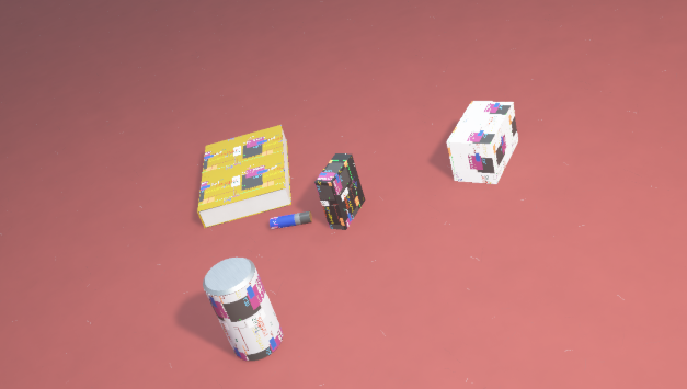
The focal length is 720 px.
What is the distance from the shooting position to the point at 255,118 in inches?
57.05

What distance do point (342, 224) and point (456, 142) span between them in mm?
207

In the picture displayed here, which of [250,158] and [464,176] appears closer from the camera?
[464,176]

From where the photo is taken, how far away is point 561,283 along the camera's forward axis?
880 millimetres

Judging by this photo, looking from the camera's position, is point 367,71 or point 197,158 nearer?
point 197,158

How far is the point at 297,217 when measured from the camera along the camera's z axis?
1.103m

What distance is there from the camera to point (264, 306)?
0.874 metres

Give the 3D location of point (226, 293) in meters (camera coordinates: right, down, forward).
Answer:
(-0.136, 0.114, 0.835)

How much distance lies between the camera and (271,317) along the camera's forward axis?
88.9 cm

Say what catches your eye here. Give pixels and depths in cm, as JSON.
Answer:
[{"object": "battery", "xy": [290, 220], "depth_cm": 110.5}, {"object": "box", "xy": [340, 191], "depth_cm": 104.9}, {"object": "book", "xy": [244, 176], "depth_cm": 120.6}]

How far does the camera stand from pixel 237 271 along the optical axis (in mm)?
859

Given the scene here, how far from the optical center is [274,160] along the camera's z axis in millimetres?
1226

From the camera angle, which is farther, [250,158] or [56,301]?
[250,158]

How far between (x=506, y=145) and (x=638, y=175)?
0.634 feet

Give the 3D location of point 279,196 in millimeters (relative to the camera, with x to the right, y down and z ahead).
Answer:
(-103, 3, 1157)

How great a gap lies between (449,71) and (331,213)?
19.24 inches

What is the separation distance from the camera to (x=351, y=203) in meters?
1.081

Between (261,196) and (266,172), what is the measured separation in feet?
0.202
